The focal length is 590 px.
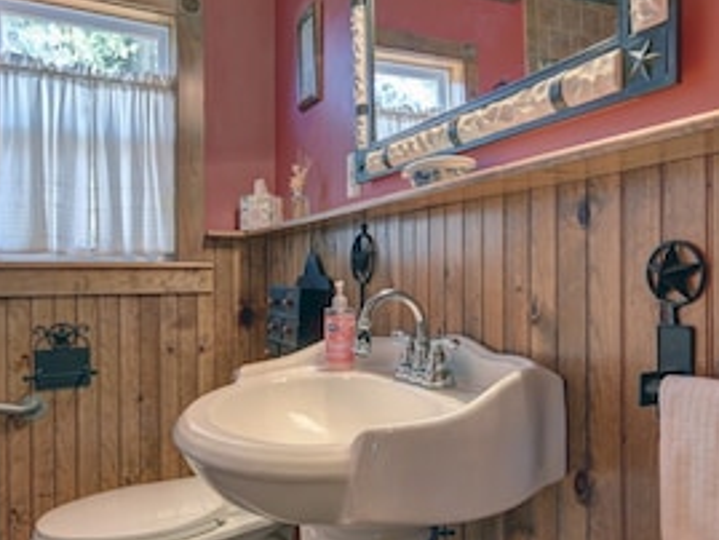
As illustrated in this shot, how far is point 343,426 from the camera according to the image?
1.18 m

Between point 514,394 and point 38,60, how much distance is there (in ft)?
6.04

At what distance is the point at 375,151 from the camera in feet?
5.04

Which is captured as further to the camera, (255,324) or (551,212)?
(255,324)

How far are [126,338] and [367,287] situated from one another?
0.94 meters

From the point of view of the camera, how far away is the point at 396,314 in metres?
1.38

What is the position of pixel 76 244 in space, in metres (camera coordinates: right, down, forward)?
(-0.91, -0.08, 1.95)

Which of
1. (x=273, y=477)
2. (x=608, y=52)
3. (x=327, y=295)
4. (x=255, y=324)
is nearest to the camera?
(x=273, y=477)

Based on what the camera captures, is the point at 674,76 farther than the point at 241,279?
No

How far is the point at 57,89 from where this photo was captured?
193 centimetres

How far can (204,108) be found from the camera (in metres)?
2.13

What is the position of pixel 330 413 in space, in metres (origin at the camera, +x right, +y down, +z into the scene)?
(-0.06, 0.30, 1.20)

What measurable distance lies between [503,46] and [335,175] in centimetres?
77

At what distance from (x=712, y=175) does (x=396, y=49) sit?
925mm

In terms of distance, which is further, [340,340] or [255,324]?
[255,324]

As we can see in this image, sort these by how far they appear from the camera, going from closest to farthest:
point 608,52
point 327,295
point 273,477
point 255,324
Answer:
point 273,477
point 608,52
point 327,295
point 255,324

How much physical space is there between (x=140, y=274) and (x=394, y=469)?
1.47 meters

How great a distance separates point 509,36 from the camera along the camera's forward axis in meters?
1.11

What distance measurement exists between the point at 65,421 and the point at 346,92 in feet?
4.39

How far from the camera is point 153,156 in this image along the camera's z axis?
2052 millimetres

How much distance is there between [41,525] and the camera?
4.82 ft

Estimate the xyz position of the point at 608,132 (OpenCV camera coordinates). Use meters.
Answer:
(0.38, -0.21, 0.90)

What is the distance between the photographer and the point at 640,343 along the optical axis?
0.80 m
